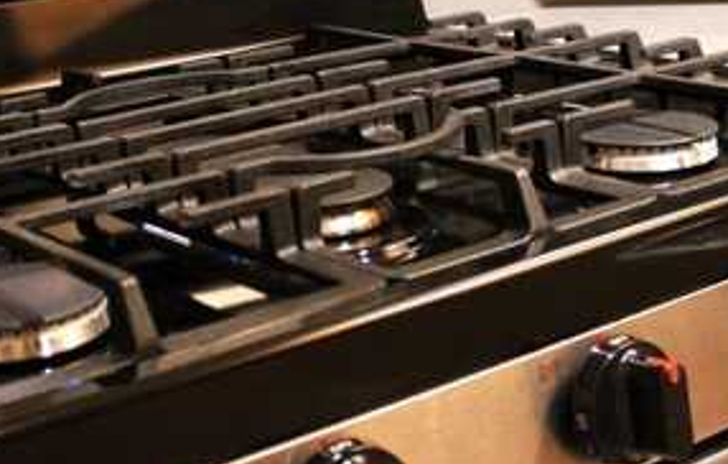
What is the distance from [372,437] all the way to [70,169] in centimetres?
32

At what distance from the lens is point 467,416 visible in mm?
721

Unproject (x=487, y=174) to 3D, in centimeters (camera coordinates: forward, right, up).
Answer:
(79, 6, 3)

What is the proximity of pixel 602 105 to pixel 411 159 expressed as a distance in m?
0.21

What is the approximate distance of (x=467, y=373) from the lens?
28.2 inches

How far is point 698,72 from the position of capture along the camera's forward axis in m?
1.02

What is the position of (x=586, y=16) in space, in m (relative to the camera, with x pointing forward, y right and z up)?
(1.46, 0.21, 0.20)

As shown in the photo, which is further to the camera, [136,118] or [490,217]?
[136,118]

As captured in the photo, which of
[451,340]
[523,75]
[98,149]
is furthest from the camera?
[523,75]

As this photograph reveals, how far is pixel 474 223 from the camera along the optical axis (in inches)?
32.5

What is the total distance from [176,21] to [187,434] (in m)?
0.62

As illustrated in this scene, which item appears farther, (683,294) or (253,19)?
(253,19)

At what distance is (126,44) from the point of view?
1.18m

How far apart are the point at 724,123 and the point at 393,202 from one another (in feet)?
0.88

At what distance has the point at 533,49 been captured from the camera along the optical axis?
1124 millimetres

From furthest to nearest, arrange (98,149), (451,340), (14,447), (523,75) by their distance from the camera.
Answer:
(523,75)
(98,149)
(451,340)
(14,447)

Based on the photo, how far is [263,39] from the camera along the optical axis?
4.12 feet

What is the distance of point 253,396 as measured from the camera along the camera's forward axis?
65 centimetres

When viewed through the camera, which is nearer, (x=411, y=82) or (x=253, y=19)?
(x=411, y=82)

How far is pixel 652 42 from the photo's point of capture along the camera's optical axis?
1.31m

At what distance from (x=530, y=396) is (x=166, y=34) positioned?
557 mm

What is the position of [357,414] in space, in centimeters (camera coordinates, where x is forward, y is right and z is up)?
(68, 0, -8)

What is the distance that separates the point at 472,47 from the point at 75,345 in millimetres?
590
